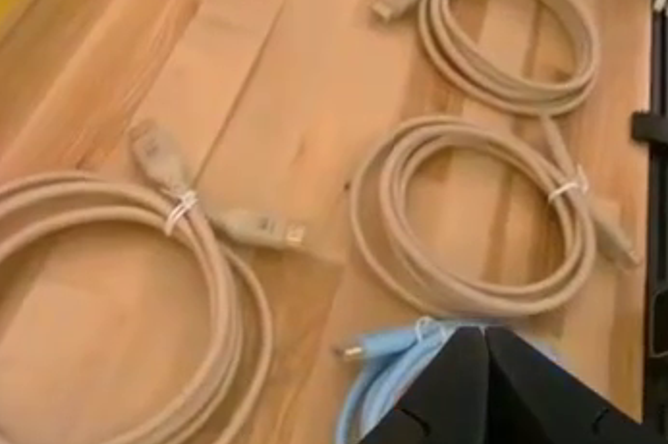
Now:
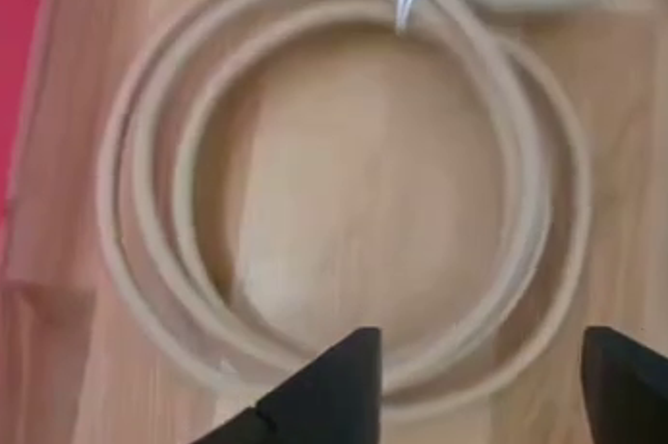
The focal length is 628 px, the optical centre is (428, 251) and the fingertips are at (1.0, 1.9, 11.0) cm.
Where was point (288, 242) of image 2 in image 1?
[33, 359]
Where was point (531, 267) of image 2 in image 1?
[211, 405]
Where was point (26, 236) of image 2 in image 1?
out of view
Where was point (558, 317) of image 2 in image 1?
out of view
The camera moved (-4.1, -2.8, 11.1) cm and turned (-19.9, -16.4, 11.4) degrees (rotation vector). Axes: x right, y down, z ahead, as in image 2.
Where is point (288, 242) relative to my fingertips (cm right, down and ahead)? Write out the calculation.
In image 1: (33, 359)
Lens distortion: small
Corrected for the turn = (33, 359) rotated by (19.9, 16.4, -11.4) degrees = (259, 189)
Shift in y = 189 - 242 = -53 px
Pixels from centre = 189 - 251 = -62 px
Depth = (focal length · move down - pixels from centre · move ahead) / shift = (628 · (-2.8) - (-62) · 11.1) / (-53) = (-1758.4 - (-688.2)) / (-53) = -1070.2 / (-53) = 20.2 cm
Right of the camera = (x - centre x) · depth / focal length = (288 - 428) · 20.2 / 628 = -4.5 cm
Down from the camera = (y - centre y) · depth / focal length = (242 - 251) · 20.2 / 628 = -0.3 cm
From the fingertips = (right, down, depth) - fingertips = (-4.5, -0.3, 20.2) - (1.0, 1.9, 11.0) = (-5.5, -2.2, 9.2) cm
Between the fingers? no
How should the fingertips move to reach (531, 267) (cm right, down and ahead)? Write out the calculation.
In image 1: (211, 405)
Lens distortion: small
Corrected for the turn = (211, 405) rotated by (19.9, 16.4, -11.4) degrees = (413, 201)
Shift in x = 413 - 531 = -118 px
Pixels from centre = 413 - 428 = -15 px
Depth = (focal length · move right - pixels from centre · move ahead) / shift = (628 · (-4.1) - (-15) · 11.1) / (-118) = (-2574.8 - (-166.5)) / (-118) = -2408.3 / (-118) = 20.4 cm
Right of the camera = (x - centre x) · depth / focal length = (531 - 428) · 20.4 / 628 = 3.3 cm
Down from the camera = (y - centre y) · depth / focal length = (267 - 251) · 20.4 / 628 = 0.5 cm
From the fingertips = (right, down, depth) - fingertips = (3.3, 0.5, 20.4) - (1.0, 1.9, 11.0) = (2.3, -1.4, 9.4) cm
Between the fingers? no
